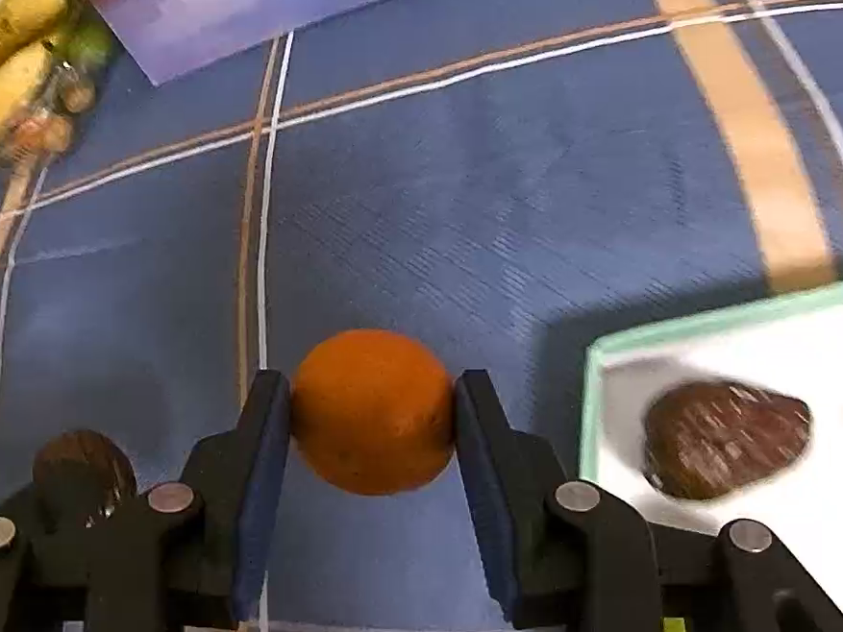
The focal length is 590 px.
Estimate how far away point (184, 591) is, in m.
0.063
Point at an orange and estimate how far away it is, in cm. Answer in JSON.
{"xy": [370, 392], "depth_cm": 11.5}
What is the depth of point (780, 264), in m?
0.161
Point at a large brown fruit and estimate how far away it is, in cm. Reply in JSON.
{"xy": [712, 436], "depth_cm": 13.0}
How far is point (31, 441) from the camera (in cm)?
26.6
